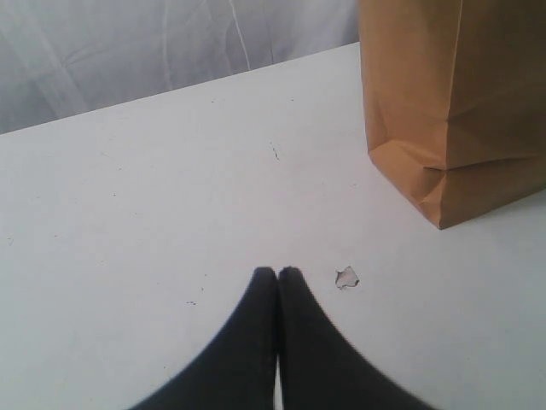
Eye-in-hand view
### From the viewpoint of this shot, is pixel (531,292) under 0.77 m away? Return JSON.
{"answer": true}

### From the viewpoint of this shot, is pixel (109,165) under 1 m away? Return JSON.
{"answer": true}

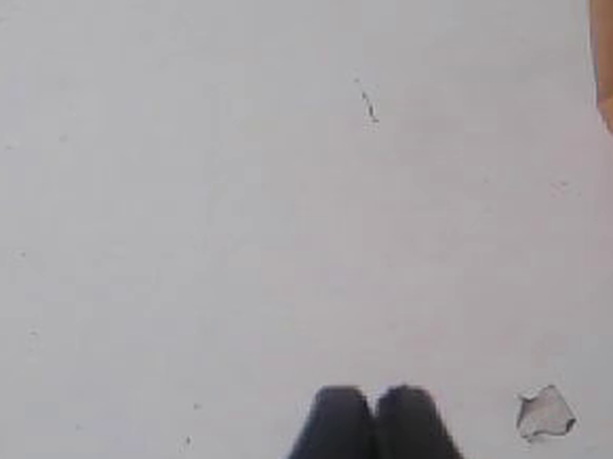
### From the viewpoint of this shot, is pixel (542,3) under 0.36 m away? Return JSON.
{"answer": false}

### From the viewpoint of this shot, is pixel (565,106) under 1 m away? Return JSON.
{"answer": true}

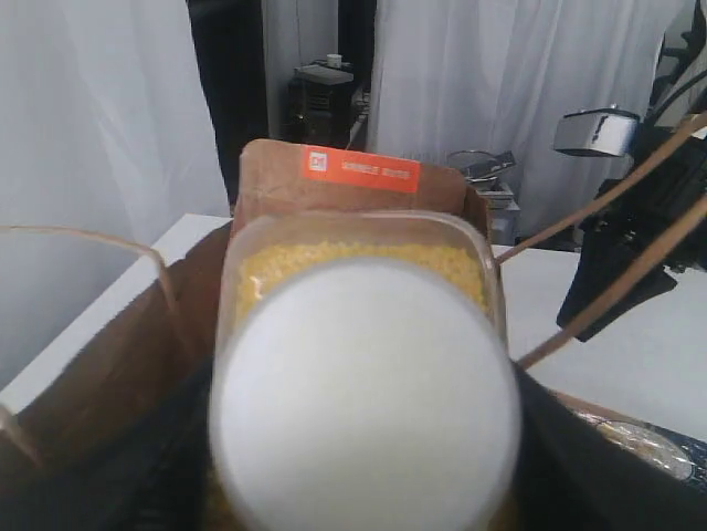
### From the viewpoint of this shot, is pixel (689,257) under 0.13 m away? Return JSON.
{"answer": false}

### From the viewpoint of this shot, is pixel (86,104) under 0.4 m away? Return JSON.
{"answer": false}

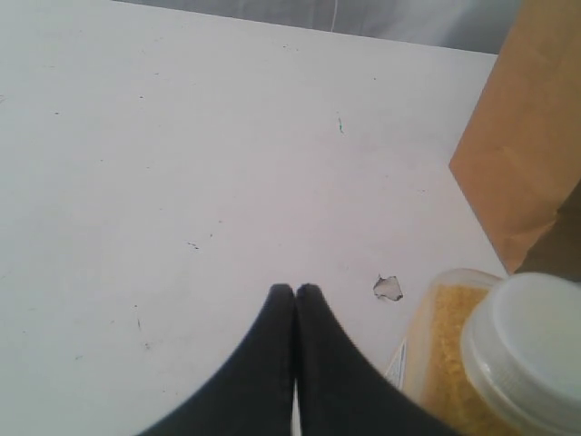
### From the viewpoint of this shot, is pixel (507,148) under 0.6 m away? Return JSON.
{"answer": true}

### From the viewpoint of this shot, is pixel (557,282) under 0.31 m away? Return JSON.
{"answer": true}

